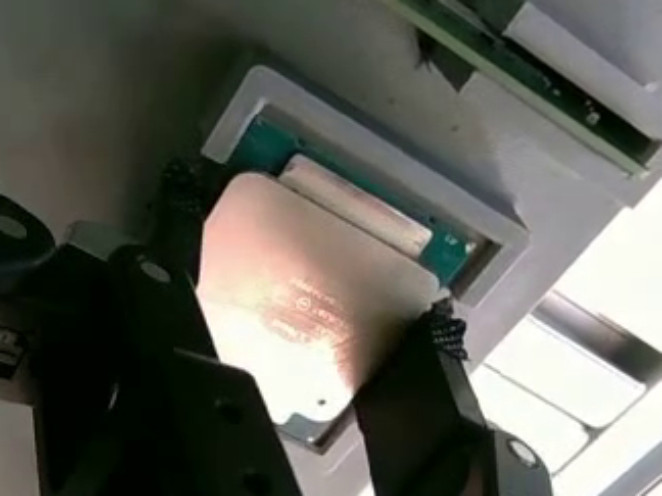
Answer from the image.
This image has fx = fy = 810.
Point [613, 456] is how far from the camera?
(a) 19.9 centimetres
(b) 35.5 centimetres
(a)
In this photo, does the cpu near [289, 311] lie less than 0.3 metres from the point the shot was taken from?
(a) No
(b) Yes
(b)
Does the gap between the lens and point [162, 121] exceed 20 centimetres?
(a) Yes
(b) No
(b)
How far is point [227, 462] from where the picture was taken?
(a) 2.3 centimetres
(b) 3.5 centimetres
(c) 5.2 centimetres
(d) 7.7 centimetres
(d)
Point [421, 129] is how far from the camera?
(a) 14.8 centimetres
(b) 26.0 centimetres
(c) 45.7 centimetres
(a)
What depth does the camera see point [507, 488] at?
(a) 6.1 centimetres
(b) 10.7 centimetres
(b)
